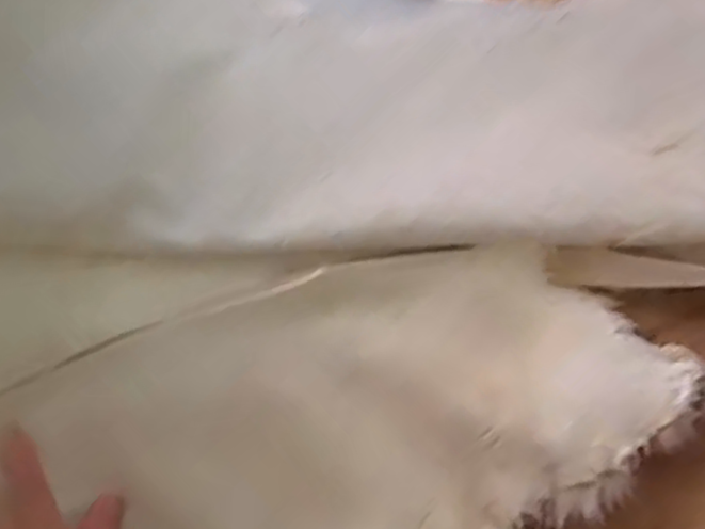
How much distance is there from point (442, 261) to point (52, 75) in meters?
0.273

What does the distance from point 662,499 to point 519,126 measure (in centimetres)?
21.9

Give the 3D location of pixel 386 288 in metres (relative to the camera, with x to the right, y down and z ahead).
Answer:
(0.017, 0.012, 0.447)

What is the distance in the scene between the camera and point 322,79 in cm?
50.1

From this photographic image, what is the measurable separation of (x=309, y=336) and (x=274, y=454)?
68mm

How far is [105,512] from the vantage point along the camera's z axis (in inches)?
16.12

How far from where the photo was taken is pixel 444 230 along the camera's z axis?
0.456 meters

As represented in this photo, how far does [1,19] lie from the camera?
469 millimetres

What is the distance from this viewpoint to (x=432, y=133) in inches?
18.92

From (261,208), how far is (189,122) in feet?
0.251

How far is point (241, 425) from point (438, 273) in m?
0.141

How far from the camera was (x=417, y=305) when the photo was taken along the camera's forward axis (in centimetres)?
44.5

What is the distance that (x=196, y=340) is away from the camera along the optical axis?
44.3 centimetres

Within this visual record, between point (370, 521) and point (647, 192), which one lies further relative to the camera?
point (647, 192)

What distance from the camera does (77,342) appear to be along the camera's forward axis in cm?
43.9

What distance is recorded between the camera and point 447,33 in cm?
50.5

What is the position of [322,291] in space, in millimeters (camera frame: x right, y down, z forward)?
(-19, 15, 449)

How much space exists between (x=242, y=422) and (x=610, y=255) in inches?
9.13

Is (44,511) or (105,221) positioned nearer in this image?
(44,511)

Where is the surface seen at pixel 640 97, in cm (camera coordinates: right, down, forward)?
(17.6, -10.5, 49.1)
